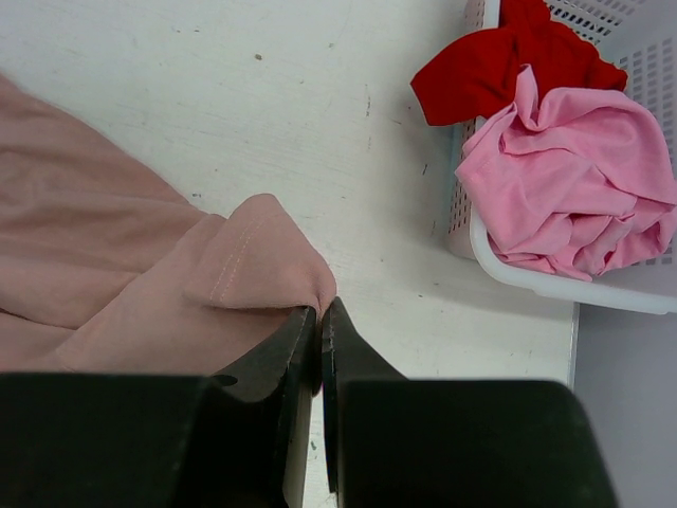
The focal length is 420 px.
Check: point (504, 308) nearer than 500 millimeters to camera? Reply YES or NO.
YES

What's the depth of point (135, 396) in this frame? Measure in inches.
1.3 inches

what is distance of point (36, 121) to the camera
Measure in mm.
296 millimeters

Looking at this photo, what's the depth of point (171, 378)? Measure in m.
0.035 meters

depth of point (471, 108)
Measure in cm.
31.6 centimeters

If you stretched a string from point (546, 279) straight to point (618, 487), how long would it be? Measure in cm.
27.3 centimeters

